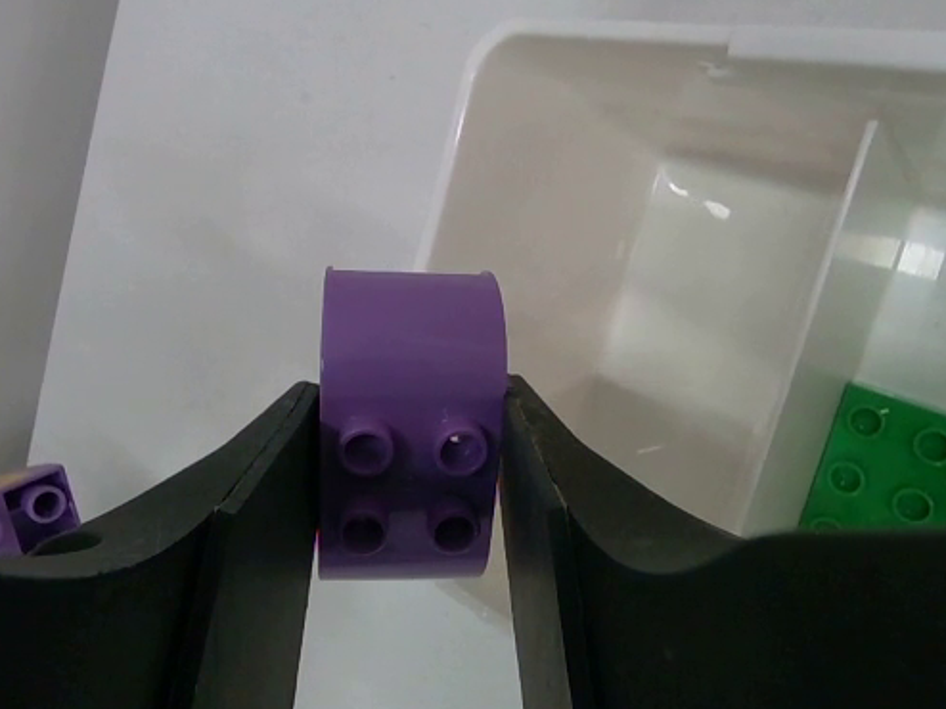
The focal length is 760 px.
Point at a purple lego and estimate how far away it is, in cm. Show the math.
Position in the image: (410, 340)
Edges: (413, 274), (413, 575)
Size in the image = 575 − 274 = 301 px
True size ≈ 5.4 cm
Distance = focal length × true size ÷ size in the image = 760 × 5.4 ÷ 301 = 13.6 cm
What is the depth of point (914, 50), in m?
0.127
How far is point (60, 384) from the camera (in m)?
0.559
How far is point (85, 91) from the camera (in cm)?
61.1
